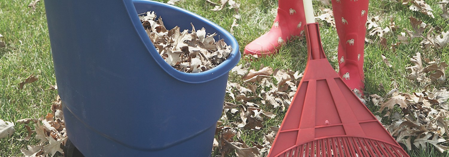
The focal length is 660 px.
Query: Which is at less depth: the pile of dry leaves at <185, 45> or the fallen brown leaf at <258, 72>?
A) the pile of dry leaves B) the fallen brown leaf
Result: A)
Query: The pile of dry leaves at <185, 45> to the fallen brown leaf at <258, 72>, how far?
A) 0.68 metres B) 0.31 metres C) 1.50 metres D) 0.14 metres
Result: A)
